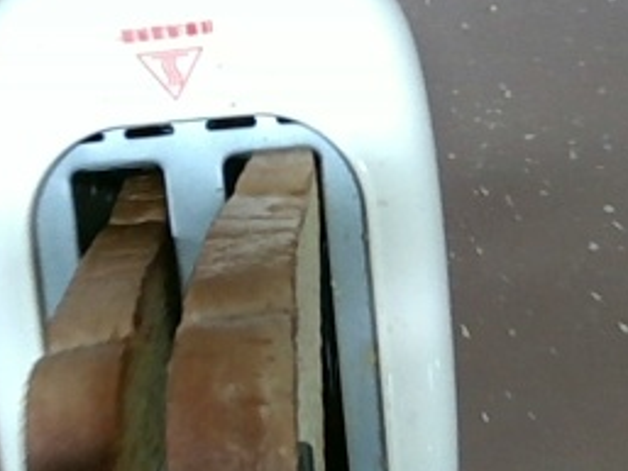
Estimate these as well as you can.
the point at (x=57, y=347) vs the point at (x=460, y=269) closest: The point at (x=57, y=347).
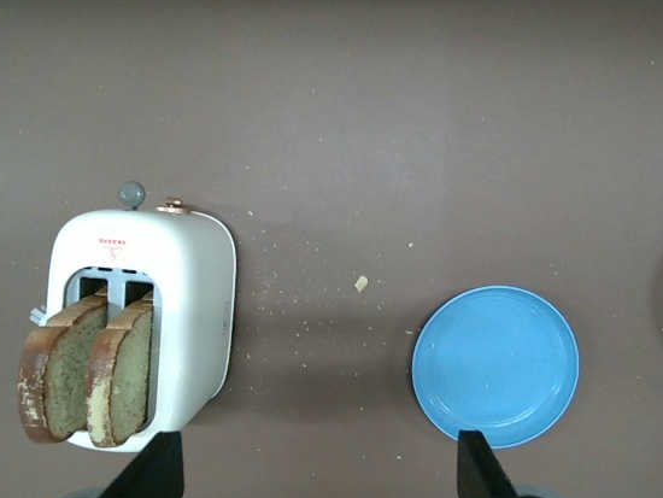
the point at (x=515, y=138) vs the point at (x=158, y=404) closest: The point at (x=158, y=404).
